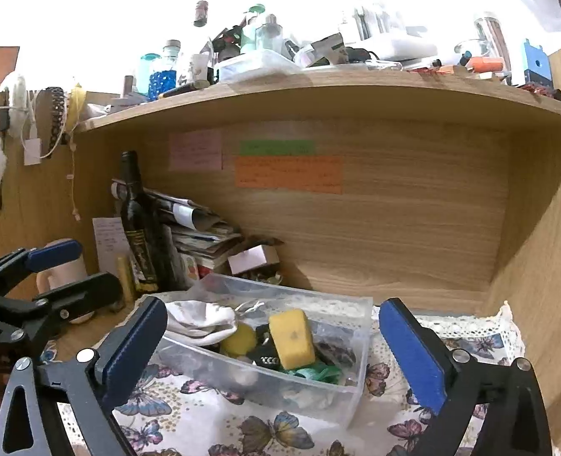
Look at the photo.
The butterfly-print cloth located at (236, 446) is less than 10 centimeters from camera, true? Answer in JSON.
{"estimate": false}
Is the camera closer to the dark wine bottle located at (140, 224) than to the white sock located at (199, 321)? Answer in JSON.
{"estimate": false}
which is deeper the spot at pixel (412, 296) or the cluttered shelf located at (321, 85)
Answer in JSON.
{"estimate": "spot at pixel (412, 296)"}
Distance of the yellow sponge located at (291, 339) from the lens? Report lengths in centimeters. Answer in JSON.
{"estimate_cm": 23.8}
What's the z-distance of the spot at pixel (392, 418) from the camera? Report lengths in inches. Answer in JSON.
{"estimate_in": 8.4}
